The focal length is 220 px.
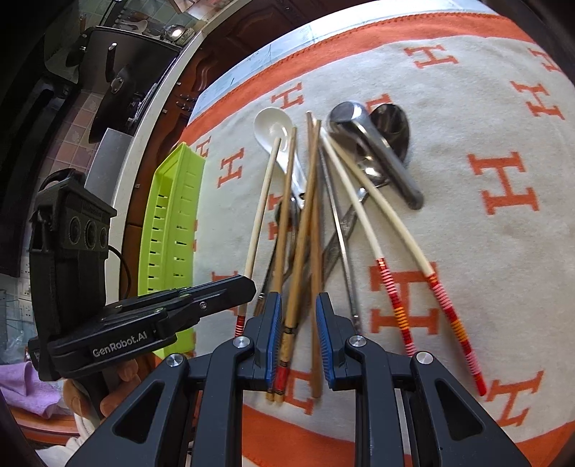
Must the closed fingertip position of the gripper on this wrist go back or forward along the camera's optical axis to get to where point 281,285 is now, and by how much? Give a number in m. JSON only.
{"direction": "forward", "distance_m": 0.035}

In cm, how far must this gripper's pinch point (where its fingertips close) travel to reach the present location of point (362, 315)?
4.5

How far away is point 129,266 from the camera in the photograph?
391mm

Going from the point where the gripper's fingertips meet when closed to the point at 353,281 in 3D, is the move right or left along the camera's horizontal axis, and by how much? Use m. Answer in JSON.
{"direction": "right", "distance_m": 0.037}

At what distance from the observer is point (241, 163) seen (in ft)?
0.797

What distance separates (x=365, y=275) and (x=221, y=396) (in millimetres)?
118

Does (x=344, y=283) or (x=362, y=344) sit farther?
(x=344, y=283)

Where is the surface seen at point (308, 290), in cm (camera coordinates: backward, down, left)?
(-16.5, 3.2, -0.8)

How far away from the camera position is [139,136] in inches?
15.23

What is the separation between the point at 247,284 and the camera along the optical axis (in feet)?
0.493

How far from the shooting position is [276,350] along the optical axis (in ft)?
0.270

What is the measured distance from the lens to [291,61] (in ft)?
0.769

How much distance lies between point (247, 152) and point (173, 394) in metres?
0.248

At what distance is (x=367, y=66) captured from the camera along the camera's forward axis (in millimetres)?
164

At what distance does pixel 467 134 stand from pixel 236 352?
0.193m

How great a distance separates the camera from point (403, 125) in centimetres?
12.0

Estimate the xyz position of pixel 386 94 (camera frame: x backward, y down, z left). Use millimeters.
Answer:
(-150, -136, -79)

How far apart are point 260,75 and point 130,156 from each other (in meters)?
0.354

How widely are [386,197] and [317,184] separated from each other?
55mm

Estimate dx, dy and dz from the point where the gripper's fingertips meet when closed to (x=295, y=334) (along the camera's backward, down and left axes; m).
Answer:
(-0.037, 0.033, 0.003)

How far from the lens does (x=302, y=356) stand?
16.0cm

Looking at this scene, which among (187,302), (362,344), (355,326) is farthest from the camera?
(355,326)

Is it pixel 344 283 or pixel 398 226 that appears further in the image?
pixel 344 283

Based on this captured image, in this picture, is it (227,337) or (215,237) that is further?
(215,237)

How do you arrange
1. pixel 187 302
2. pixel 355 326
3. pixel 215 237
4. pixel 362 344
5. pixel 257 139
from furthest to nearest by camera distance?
pixel 215 237, pixel 257 139, pixel 355 326, pixel 187 302, pixel 362 344

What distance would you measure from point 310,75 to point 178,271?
11.54 inches

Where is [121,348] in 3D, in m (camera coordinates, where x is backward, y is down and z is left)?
(-0.068, 0.046, 0.079)
